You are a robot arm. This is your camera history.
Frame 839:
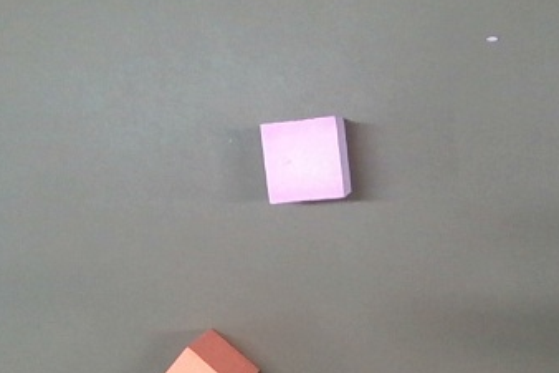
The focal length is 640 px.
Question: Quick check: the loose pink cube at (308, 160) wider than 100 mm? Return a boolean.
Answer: false

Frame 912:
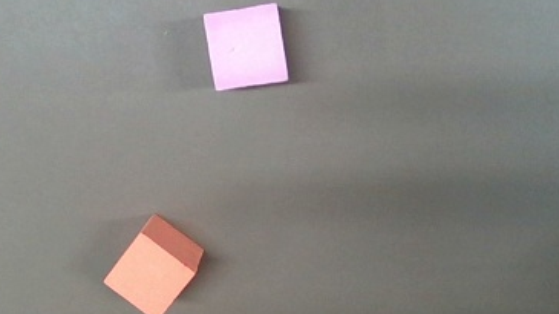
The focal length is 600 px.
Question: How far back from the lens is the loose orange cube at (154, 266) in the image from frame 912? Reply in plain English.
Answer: The camera sees the loose orange cube at (154, 266) in the image from frame 912 at a depth of 517 mm.

